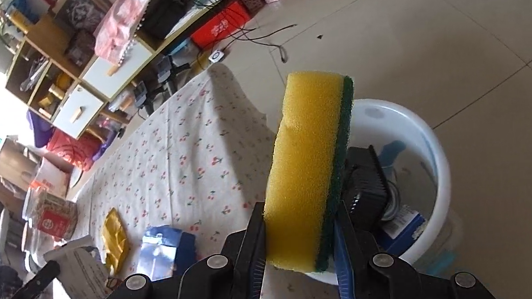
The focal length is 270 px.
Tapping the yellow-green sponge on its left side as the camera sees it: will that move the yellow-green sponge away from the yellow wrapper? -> Yes
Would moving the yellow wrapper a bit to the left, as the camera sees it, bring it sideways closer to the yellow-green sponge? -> No
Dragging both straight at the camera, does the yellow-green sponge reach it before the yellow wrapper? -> Yes
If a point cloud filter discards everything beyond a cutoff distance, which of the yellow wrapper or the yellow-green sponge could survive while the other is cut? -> The yellow-green sponge
